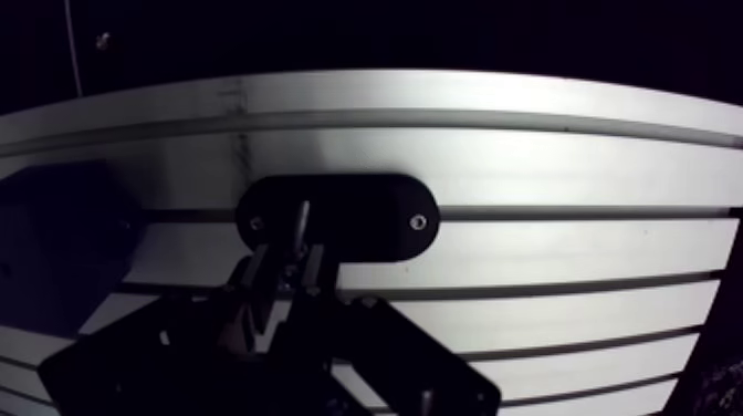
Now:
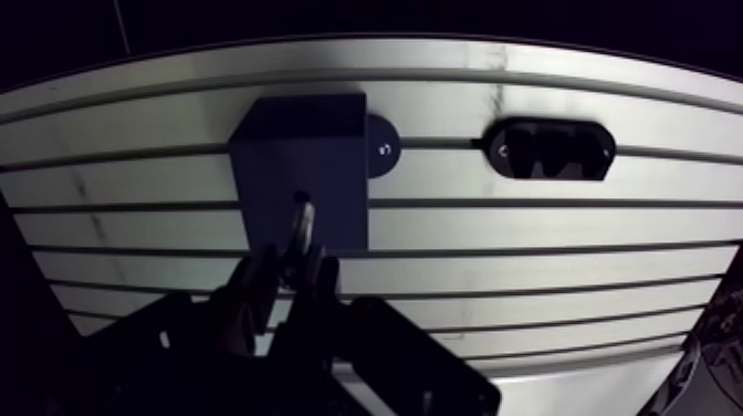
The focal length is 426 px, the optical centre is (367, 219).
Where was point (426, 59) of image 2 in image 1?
[154, 111]
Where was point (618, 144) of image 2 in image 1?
[452, 204]
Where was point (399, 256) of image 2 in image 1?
hidden
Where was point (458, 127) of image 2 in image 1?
[206, 195]
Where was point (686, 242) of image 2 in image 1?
[611, 339]
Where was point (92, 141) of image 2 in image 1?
out of view
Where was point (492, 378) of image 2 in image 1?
out of view
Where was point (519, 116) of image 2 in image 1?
[280, 175]
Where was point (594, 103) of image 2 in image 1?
[394, 145]
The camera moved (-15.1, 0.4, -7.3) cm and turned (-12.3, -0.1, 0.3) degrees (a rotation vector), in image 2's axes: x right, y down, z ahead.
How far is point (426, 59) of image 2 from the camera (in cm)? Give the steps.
Same point in image 1: (154, 111)
Lens distortion: too large to triangulate
Depth: about 25.6 cm
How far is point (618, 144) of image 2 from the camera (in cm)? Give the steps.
Same point in image 1: (452, 204)
Lens distortion: too large to triangulate
Depth: about 28.4 cm
